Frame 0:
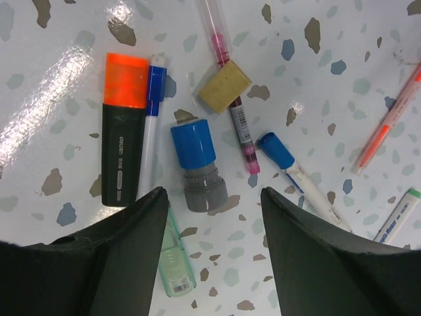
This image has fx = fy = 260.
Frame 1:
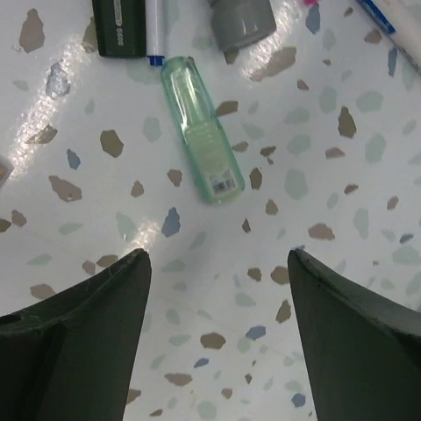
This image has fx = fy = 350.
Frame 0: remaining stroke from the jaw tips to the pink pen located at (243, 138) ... 6cm
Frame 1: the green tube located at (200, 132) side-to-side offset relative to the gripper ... 1cm left
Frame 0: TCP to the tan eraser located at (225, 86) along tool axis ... 7cm
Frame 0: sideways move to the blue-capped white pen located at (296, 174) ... 7cm right
